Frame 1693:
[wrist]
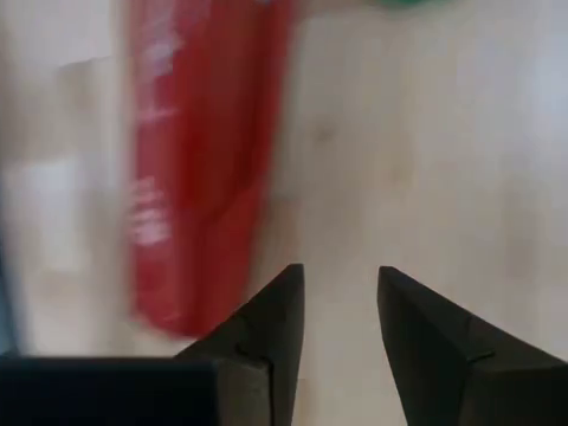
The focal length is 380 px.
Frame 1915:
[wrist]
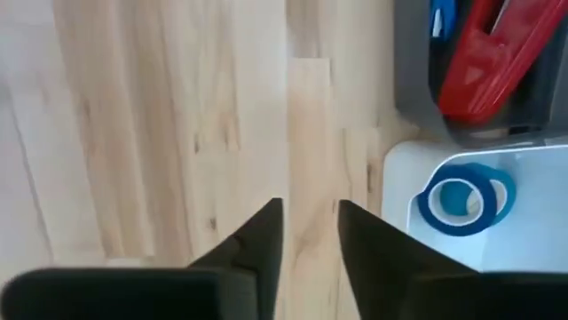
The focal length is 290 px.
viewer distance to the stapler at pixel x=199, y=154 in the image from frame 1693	5.3 inches.
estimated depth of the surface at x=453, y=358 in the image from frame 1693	2.4 inches.
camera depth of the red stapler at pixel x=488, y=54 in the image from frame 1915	8.4 inches.
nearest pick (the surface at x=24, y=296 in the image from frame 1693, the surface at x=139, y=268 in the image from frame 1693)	The surface at x=139, y=268 in the image from frame 1693.
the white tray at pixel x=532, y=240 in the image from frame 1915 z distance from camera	10.4 inches.
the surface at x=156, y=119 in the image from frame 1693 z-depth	5.1 inches.
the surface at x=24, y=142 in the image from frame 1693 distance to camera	8.7 inches.
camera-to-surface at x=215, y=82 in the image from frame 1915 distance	9.5 inches.
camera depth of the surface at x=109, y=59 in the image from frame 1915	8.9 inches.
